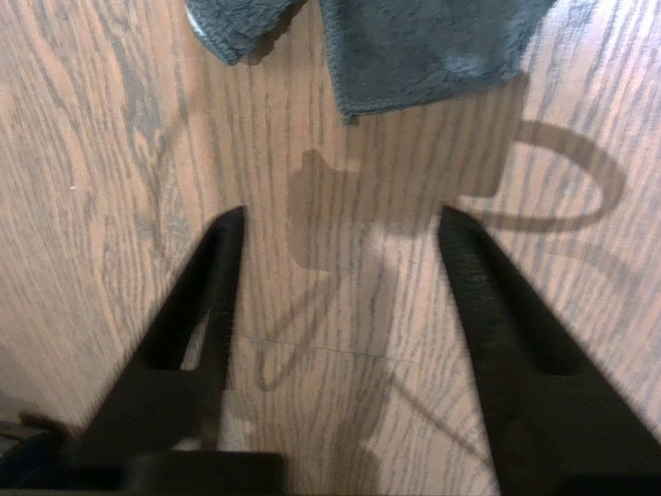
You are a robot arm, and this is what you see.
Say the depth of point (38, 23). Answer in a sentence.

In this image, the depth of point (38, 23) is roughly 195 mm.

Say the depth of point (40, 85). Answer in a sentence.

In this image, the depth of point (40, 85) is roughly 213 mm.

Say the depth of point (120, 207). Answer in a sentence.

In this image, the depth of point (120, 207) is roughly 248 mm.

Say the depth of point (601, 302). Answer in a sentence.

In this image, the depth of point (601, 302) is roughly 232 mm.

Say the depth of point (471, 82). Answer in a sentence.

In this image, the depth of point (471, 82) is roughly 170 mm.

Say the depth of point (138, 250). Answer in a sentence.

In this image, the depth of point (138, 250) is roughly 264 mm.

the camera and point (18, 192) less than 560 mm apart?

Yes.

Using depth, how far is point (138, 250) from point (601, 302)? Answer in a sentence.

The distance of point (138, 250) from point (601, 302) is about 243 mm.

